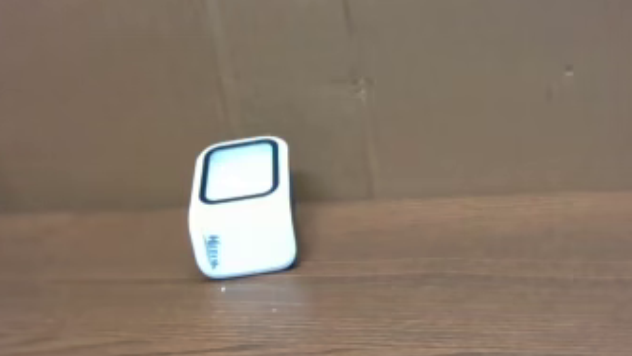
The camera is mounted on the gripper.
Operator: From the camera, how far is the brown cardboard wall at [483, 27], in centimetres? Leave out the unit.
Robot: 56.2
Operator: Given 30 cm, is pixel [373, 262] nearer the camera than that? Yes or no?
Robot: no
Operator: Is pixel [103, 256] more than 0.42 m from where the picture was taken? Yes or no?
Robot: yes
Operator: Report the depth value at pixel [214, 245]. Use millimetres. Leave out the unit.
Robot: 529
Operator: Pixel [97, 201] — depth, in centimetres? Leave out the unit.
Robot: 78.3
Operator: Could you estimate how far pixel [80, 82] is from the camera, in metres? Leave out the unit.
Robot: 0.719
